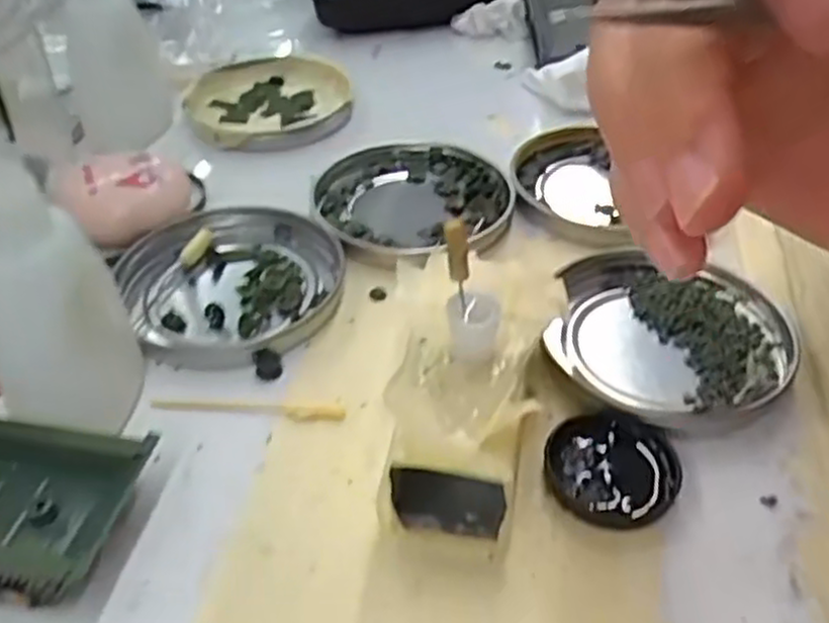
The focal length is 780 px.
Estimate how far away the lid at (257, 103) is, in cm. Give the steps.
Edges: (186, 118), (352, 90)
True span ≈ 8.2 cm
Apparent span = √((352 - 186)² + (118 - 90)²) = 168 px
Distance = focal length × true span / apparent span = 780 × 8.2 / 168 = 38.1 cm
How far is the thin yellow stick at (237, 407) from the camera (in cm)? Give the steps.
Edges: (152, 407), (346, 413)
True span ≈ 5.8 cm
Apparent span = √((346 - 152)² + (413 - 407)²) = 194 px
Distance = focal length × true span / apparent span = 780 × 5.8 / 194 = 23.3 cm
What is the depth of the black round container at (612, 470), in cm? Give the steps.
Edges: (543, 470), (682, 470)
True span ≈ 3.8 cm
Apparent span = 682 - 543 = 139 px
Distance = focal length × true span / apparent span = 780 × 3.8 / 139 = 21.3 cm
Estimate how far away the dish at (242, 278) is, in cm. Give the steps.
Edges: (113, 277), (345, 277)
True span ≈ 8.2 cm
Apparent span = 345 - 113 = 232 px
Distance = focal length × true span / apparent span = 780 × 8.2 / 232 = 27.6 cm
